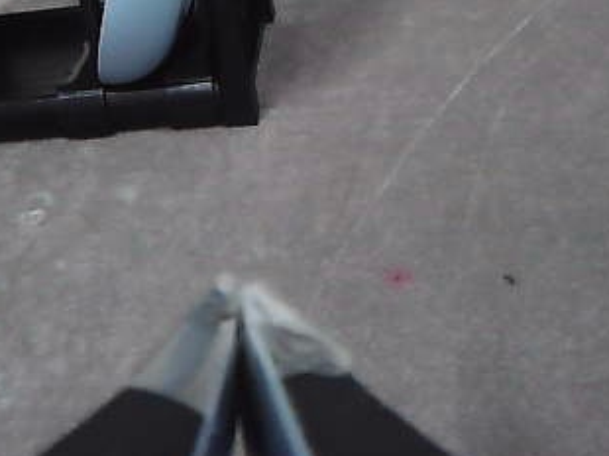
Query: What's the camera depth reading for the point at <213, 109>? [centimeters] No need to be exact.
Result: 40 cm.
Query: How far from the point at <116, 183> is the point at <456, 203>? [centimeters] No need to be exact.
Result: 14 cm.
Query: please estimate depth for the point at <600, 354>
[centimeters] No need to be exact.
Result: 27 cm.
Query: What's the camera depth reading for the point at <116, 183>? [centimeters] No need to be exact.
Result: 38 cm.
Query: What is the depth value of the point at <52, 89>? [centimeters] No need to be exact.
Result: 41 cm.
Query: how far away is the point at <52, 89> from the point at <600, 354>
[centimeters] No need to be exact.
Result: 27 cm.
